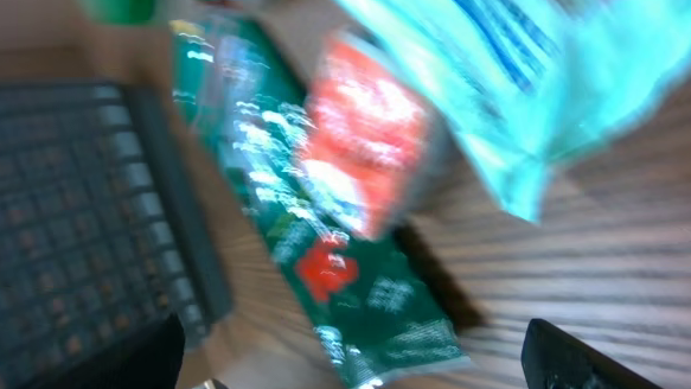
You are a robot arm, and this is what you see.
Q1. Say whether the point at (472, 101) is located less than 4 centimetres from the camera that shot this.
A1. No

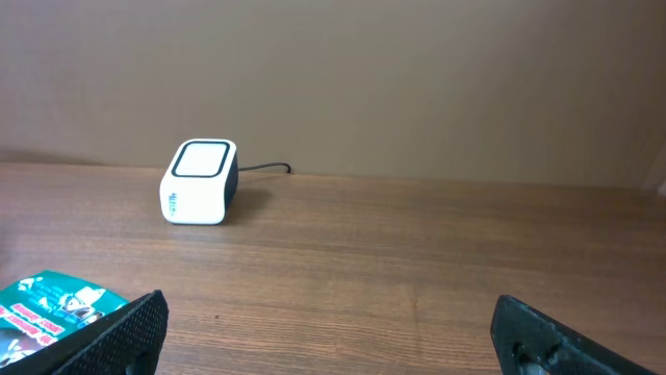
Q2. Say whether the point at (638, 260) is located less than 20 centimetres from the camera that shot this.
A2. No

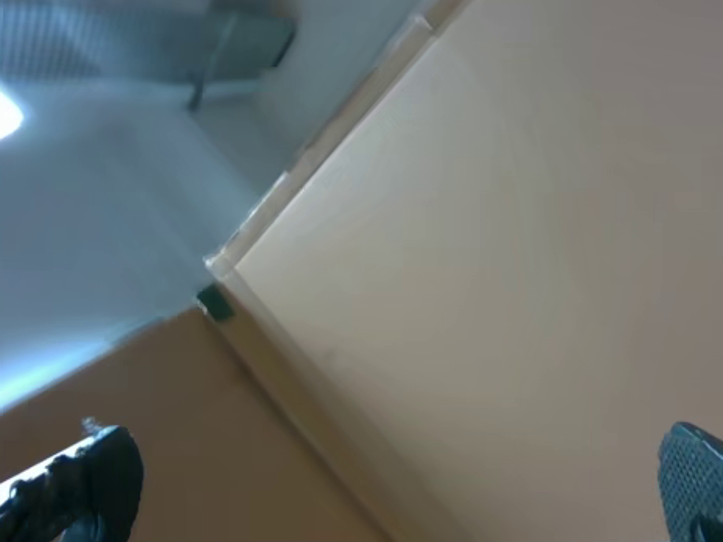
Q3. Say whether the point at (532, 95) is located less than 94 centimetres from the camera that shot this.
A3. Yes

